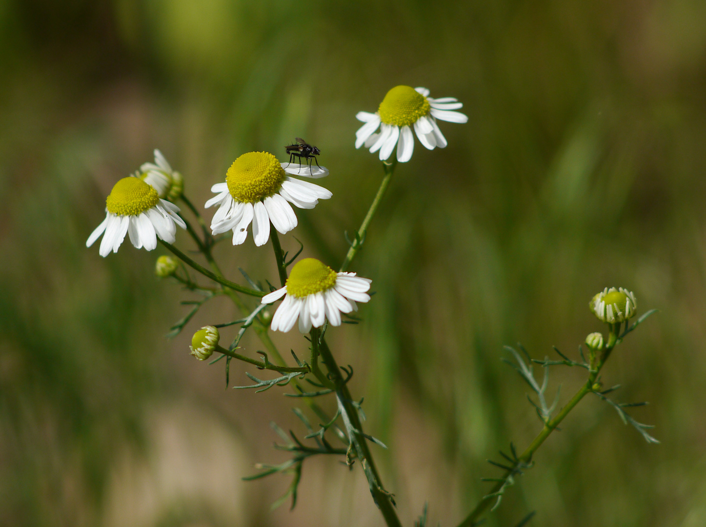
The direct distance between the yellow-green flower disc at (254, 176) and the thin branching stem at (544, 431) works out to 56 mm.
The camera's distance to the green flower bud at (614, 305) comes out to 85 mm.
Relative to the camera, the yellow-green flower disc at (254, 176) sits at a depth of 83 mm.
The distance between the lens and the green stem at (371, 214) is 88 mm.
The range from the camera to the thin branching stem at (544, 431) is 84 mm.
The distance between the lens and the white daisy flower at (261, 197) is 85 mm.
